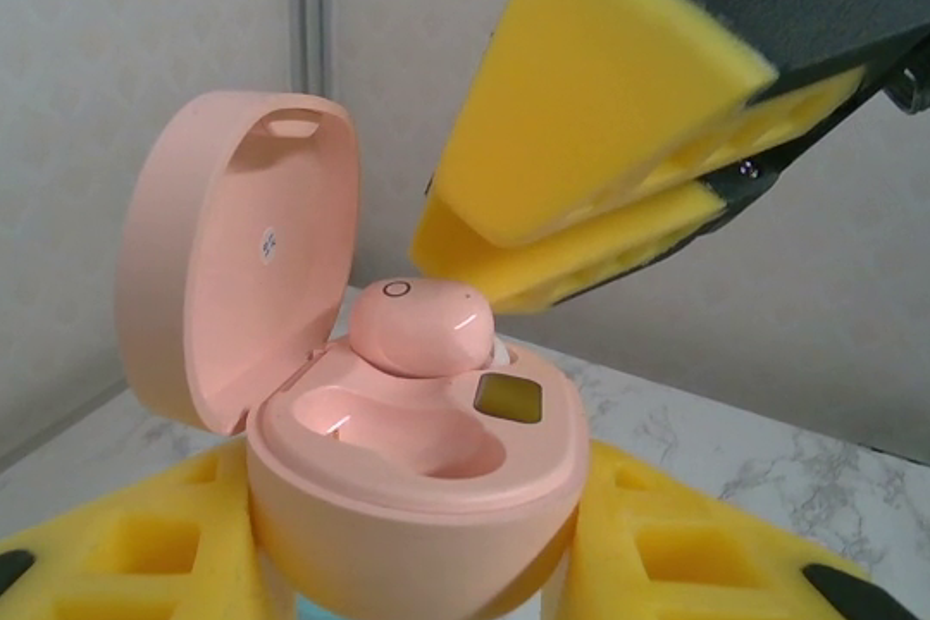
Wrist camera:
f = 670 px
Question: In the image, to move the pink charging case at [414, 507] to the pale pink earbud, is the direction down or up?
Answer: up

Question: Tell me: right or left, which way does the lid have to move to be centred across the width of the photo?
Answer: right

Question: Tell me whether the pale pink earbud is left or right of the lid in the image.
Answer: right

